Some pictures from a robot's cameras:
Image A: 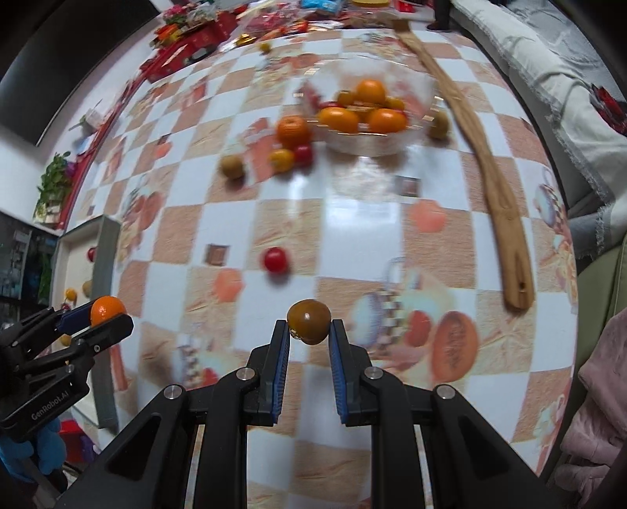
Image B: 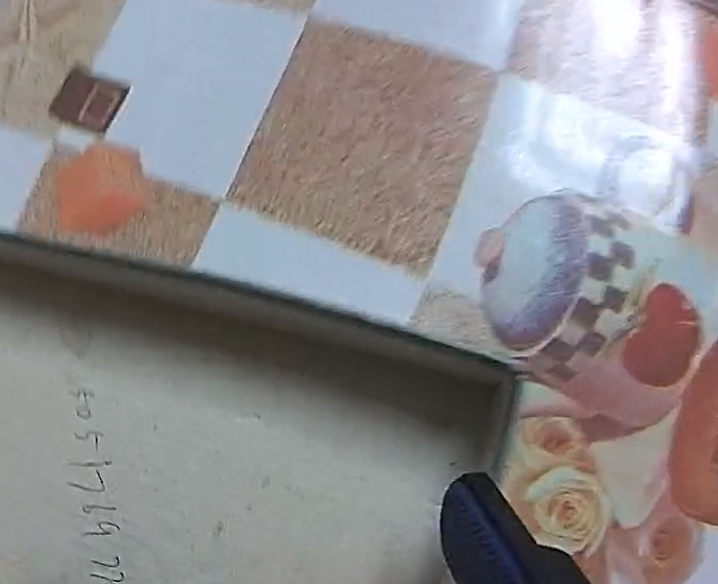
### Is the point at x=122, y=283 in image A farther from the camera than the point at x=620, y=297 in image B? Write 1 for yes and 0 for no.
1

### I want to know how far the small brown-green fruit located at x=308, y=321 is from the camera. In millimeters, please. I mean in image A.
about 113mm

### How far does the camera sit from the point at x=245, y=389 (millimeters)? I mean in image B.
about 165mm

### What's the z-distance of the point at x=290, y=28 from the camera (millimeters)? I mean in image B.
about 192mm

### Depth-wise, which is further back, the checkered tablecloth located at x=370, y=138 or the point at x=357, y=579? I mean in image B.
the checkered tablecloth located at x=370, y=138

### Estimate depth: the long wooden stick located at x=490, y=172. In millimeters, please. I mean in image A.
about 157mm

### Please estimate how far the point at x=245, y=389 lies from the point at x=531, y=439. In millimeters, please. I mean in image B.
about 75mm

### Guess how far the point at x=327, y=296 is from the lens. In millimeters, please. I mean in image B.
about 174mm

